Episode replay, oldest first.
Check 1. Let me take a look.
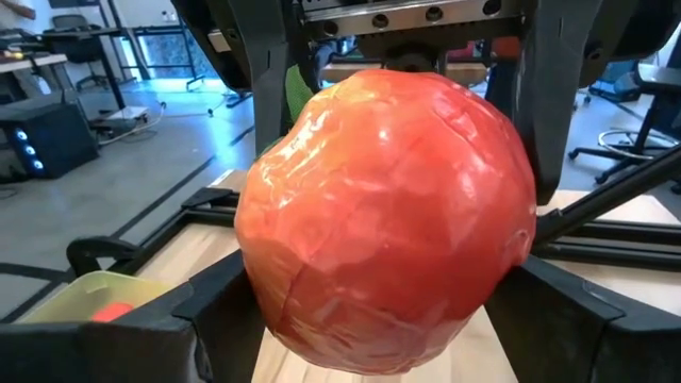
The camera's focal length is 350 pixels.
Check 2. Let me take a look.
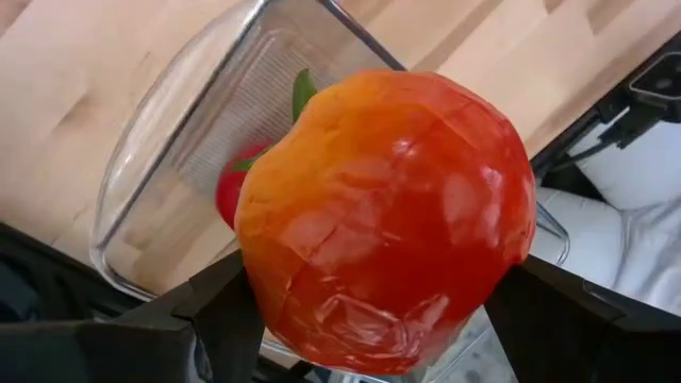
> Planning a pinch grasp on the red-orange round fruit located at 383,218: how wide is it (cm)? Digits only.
7.5
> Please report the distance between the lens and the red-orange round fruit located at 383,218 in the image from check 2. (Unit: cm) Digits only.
6.9
